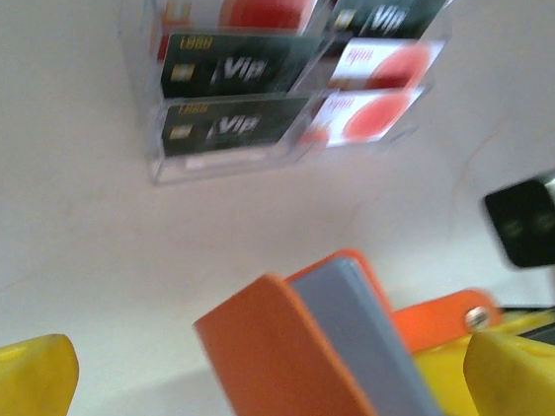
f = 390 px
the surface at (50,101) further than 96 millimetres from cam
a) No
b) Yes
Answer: b
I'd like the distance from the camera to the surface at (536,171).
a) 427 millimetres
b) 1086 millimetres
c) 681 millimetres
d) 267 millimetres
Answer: a
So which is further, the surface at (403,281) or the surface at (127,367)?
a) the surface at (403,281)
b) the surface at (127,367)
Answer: a
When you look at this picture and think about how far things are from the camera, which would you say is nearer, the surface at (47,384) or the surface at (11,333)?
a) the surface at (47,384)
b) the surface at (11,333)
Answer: a
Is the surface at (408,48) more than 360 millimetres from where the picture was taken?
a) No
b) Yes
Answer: a
